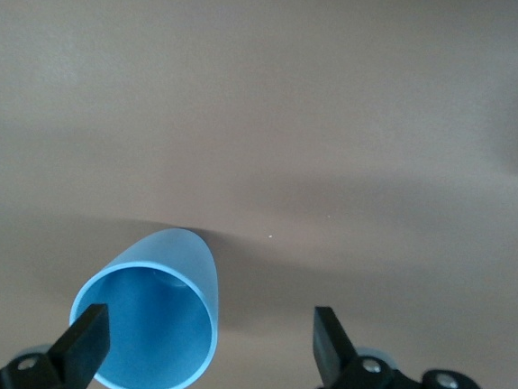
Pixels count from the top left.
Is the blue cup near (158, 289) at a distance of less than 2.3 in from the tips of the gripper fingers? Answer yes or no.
No
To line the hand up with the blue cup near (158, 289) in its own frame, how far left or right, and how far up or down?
Left: 2.0 in, then down: 1.4 in
